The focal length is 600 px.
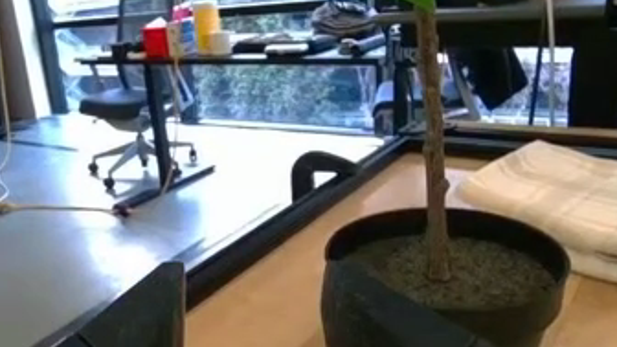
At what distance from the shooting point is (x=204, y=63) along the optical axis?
2.504 m

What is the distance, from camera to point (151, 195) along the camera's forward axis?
299.1 centimetres

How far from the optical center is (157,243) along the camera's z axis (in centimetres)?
250.1

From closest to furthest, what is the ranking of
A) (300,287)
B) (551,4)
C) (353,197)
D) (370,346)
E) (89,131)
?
(370,346), (300,287), (353,197), (551,4), (89,131)

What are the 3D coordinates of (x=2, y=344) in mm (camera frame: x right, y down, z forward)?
(-999, 563, 1796)

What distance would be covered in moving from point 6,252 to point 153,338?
274.8 centimetres

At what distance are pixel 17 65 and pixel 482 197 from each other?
179.54 inches

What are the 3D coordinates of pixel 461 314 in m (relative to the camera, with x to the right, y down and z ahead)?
(0.069, 0.065, 0.287)

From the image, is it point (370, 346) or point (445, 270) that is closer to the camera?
point (370, 346)

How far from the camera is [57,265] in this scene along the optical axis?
7.624 feet

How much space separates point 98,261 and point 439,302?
88.87 inches

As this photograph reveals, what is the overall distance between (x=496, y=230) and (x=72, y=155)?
12.736 ft

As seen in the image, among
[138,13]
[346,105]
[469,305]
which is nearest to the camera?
[469,305]

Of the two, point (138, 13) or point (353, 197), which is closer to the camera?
point (353, 197)

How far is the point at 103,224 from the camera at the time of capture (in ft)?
8.872

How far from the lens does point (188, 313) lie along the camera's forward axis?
462 millimetres

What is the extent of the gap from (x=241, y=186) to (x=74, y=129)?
2076 millimetres

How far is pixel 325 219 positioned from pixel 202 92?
3606 mm

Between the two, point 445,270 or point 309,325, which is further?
point 309,325

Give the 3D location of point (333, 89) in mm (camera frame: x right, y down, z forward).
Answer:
(131, -505, 3667)

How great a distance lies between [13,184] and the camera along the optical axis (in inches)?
130.97

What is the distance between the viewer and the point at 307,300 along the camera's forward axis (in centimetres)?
47.8

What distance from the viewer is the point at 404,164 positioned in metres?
0.776
